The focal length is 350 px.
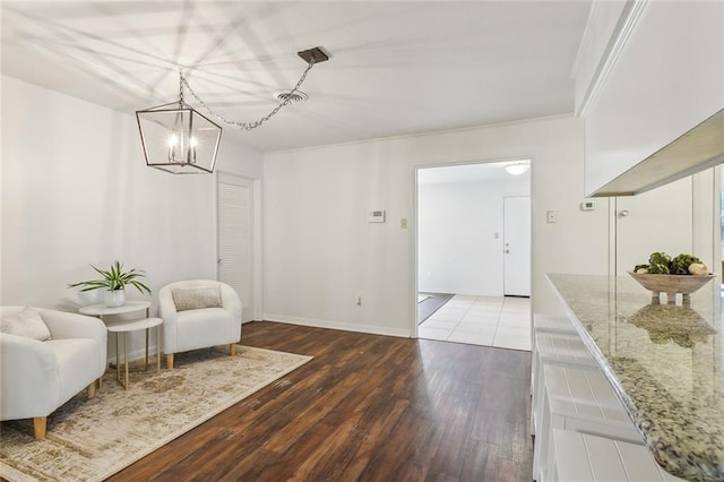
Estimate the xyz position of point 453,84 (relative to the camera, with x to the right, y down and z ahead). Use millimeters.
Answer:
(746, -1283, 2895)

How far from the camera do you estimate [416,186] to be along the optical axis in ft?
14.3

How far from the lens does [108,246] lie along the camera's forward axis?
11.1 feet

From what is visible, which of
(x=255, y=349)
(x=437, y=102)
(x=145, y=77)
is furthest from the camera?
(x=255, y=349)

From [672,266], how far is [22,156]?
168 inches

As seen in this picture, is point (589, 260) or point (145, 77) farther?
point (589, 260)

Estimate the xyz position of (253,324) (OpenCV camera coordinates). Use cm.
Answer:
(-155, 119, 505)

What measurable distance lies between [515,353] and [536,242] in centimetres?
119

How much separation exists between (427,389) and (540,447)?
1337 millimetres

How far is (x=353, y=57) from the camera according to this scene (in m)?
2.46

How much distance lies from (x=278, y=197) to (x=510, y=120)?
10.5 feet

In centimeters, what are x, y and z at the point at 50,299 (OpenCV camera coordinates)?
(-264, 49, 299)

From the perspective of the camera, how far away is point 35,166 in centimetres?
289

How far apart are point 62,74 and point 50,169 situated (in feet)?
2.64

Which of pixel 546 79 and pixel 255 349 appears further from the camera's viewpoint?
pixel 255 349

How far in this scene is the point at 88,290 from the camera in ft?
10.2

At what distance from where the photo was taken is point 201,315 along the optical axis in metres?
3.43

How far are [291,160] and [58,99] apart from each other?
259 centimetres

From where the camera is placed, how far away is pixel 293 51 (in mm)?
2377

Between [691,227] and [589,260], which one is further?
[589,260]

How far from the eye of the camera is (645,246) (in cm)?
331

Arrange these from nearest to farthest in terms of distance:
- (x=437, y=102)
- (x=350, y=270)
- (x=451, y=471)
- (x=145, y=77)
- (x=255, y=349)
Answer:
(x=451, y=471) < (x=145, y=77) < (x=437, y=102) < (x=255, y=349) < (x=350, y=270)

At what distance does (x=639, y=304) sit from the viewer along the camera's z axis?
1.40m
